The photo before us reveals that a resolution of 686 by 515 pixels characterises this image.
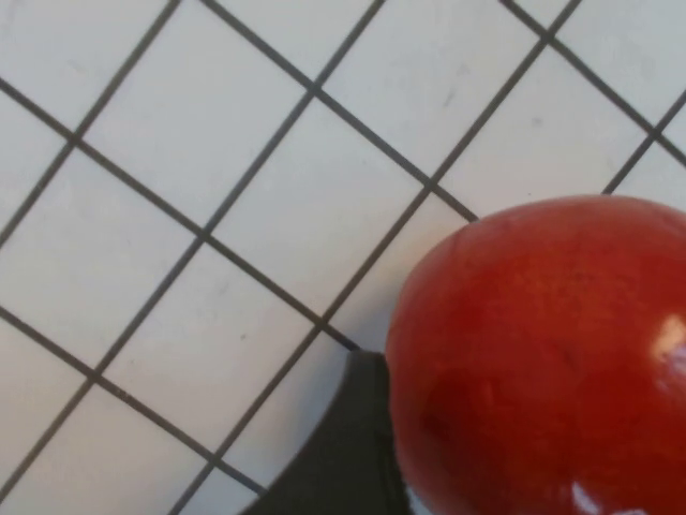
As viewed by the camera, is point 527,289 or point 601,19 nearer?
point 527,289

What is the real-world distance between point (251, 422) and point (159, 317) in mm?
37

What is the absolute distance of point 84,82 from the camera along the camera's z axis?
0.525 feet

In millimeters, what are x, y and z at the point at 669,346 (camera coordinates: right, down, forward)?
(46, 11, 91)

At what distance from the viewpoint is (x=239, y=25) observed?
0.160m

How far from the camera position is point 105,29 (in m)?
0.159

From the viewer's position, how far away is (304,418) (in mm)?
176

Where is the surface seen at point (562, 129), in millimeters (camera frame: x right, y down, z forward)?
(58, -35, 168)

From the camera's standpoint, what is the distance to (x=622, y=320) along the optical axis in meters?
0.093

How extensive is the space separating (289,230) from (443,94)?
0.171ft

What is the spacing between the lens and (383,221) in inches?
6.65

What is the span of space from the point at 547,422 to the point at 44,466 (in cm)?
13.7

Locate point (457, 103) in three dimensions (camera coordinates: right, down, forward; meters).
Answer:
(0.030, -0.042, 0.166)

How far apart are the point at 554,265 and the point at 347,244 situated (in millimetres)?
76

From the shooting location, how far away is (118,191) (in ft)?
0.539

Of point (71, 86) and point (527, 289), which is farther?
point (71, 86)

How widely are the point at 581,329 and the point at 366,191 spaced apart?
84 millimetres

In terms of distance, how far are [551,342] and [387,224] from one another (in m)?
0.079

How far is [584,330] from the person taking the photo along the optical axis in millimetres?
94

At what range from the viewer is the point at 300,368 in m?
0.174
